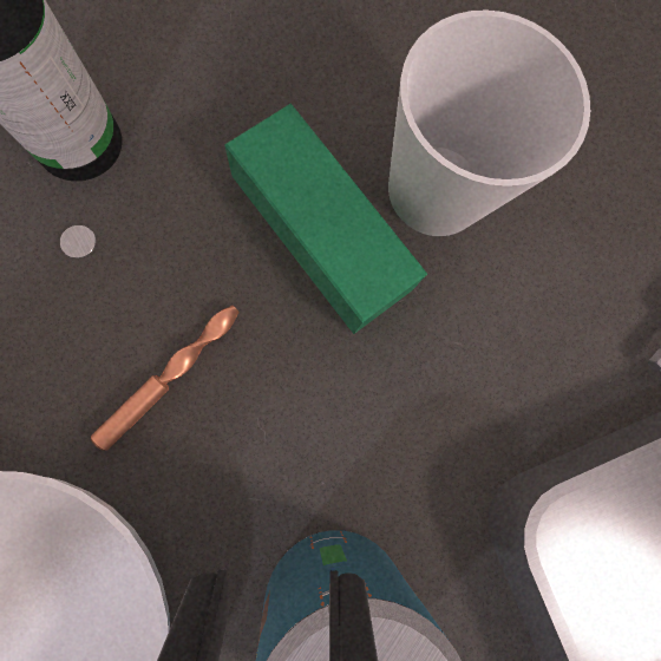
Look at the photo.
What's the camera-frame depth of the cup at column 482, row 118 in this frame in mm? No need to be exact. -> 277 mm
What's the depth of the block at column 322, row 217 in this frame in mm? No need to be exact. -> 257 mm
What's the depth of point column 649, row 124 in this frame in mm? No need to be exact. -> 328 mm
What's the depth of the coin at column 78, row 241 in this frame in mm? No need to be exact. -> 280 mm
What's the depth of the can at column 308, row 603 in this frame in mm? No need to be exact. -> 169 mm
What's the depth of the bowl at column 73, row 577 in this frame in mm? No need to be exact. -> 247 mm
